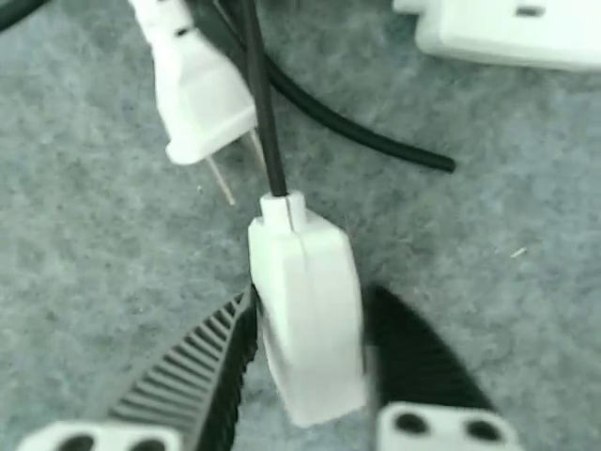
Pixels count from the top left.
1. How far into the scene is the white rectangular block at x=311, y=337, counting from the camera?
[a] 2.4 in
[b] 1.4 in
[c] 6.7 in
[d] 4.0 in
[d] 4.0 in
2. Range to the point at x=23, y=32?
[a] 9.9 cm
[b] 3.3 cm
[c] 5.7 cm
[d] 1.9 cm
[a] 9.9 cm
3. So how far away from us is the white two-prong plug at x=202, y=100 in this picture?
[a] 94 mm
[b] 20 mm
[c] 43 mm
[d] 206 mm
[a] 94 mm
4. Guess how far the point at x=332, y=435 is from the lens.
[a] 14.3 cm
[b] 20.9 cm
[a] 14.3 cm
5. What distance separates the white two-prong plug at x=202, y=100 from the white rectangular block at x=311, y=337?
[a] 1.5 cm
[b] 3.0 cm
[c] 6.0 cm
[c] 6.0 cm
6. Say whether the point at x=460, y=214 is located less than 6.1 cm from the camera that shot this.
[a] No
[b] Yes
[a] No
